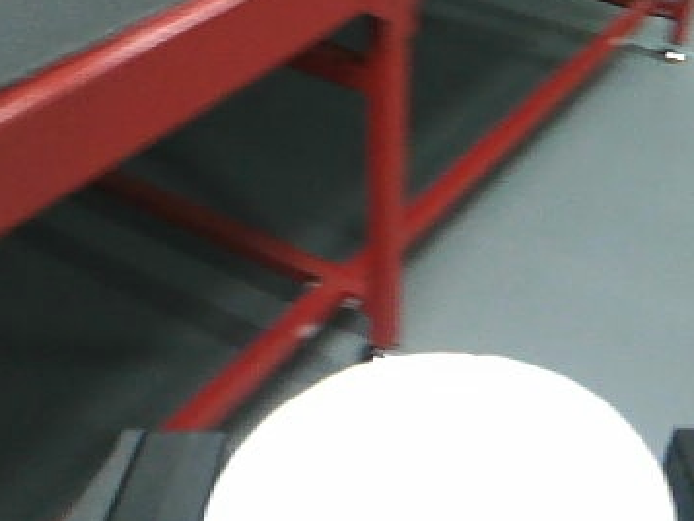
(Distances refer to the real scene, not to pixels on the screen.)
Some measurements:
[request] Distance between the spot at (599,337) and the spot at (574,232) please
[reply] 0.30 meters
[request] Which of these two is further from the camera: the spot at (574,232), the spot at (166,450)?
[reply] the spot at (574,232)
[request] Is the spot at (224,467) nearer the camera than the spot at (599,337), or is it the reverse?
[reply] the spot at (224,467)
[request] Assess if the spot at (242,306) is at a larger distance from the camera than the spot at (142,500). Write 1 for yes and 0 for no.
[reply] 1
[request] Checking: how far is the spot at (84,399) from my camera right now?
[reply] 1.59 meters
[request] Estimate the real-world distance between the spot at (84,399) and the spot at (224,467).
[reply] 1.53 meters
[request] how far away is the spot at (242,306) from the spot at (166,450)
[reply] 1.63 meters
